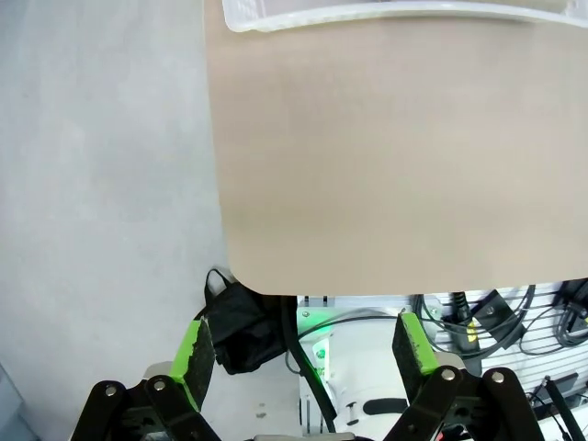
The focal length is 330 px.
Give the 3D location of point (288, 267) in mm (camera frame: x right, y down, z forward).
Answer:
(-5, 43, 336)

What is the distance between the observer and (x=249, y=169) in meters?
0.298

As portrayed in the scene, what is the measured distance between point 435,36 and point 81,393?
2.833 metres

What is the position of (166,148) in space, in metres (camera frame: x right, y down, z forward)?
(-0.490, -0.296, 1.205)

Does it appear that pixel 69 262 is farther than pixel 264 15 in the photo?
Yes

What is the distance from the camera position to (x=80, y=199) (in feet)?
4.310

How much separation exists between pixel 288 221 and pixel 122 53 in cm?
119.3

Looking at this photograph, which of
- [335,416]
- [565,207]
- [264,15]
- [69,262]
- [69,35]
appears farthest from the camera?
[69,262]

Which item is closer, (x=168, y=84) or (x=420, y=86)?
(x=420, y=86)

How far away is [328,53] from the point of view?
252 millimetres

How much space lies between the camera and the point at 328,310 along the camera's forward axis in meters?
0.511

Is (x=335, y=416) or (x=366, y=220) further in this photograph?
(x=335, y=416)

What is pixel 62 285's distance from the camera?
152.0cm

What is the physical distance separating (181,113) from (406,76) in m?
1.072

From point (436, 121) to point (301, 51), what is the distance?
13.1 centimetres

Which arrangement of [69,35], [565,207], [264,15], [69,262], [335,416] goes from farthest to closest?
[69,262] → [69,35] → [335,416] → [565,207] → [264,15]

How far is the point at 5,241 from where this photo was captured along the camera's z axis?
4.743 ft

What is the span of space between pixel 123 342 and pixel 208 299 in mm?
689

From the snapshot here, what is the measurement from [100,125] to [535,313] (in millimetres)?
1540

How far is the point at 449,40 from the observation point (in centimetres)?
23.6

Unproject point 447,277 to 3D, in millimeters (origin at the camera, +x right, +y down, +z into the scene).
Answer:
(164, 55, 326)

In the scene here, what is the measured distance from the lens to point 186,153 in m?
1.212

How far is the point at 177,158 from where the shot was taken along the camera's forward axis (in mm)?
1220
